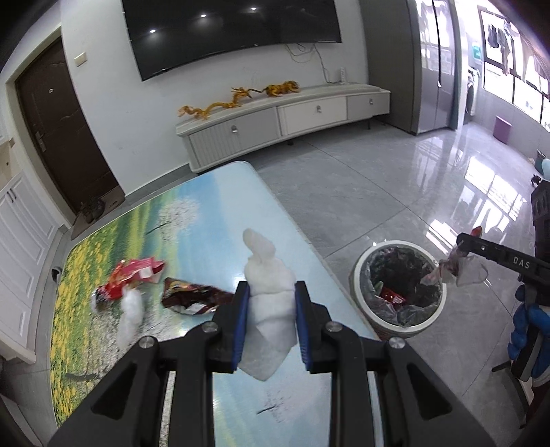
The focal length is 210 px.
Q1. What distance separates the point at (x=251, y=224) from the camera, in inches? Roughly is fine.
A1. 13 in.

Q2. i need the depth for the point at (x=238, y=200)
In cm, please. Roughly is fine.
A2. 38 cm.

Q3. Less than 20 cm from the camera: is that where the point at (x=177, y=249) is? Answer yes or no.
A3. No.

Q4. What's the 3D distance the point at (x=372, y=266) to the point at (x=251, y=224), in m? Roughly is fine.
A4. 0.32 m.

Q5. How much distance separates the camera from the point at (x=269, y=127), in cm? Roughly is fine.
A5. 127 cm.

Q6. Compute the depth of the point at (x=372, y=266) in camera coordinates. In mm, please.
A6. 468 mm.

